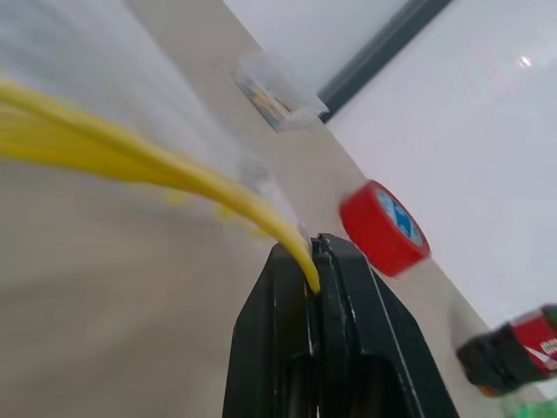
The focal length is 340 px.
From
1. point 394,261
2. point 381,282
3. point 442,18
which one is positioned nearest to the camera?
point 381,282

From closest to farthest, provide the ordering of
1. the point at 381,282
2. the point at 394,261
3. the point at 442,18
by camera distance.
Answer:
the point at 381,282
the point at 394,261
the point at 442,18

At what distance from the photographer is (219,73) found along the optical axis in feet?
1.376

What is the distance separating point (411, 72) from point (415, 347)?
2.691 feet

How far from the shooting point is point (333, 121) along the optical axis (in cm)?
84.7

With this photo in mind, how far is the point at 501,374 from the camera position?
13.64 inches

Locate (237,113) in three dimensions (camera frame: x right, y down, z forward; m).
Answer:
(-0.041, -0.105, 0.379)

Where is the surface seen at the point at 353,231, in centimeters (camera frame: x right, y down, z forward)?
(8.9, 2.5, 38.5)

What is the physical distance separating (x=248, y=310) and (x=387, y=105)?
813 mm

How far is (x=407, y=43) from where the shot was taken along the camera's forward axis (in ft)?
2.479

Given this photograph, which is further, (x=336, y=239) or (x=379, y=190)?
(x=379, y=190)

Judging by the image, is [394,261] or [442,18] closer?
[394,261]

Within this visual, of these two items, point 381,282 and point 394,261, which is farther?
point 394,261

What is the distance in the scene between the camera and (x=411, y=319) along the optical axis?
0.064 metres

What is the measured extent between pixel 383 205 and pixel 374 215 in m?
0.028

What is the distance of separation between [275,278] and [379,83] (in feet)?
2.668

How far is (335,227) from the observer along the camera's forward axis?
0.378 m

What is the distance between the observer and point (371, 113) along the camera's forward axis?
0.809 meters

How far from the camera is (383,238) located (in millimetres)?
367

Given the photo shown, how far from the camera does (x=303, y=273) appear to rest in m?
0.070

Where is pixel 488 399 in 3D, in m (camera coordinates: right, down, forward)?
(0.231, 0.205, 0.366)

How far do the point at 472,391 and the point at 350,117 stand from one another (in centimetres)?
63.0

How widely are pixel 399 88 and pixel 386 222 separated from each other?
1.724 ft
